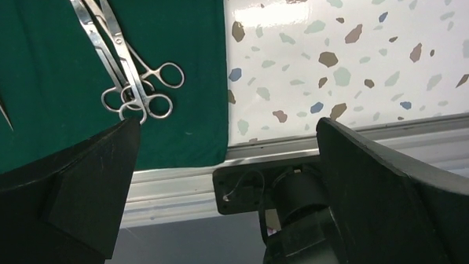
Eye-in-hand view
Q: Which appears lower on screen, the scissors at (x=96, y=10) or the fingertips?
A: the fingertips
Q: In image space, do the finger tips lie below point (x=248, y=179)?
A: no
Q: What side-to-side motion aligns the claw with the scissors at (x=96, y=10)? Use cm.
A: 11.9 to the left
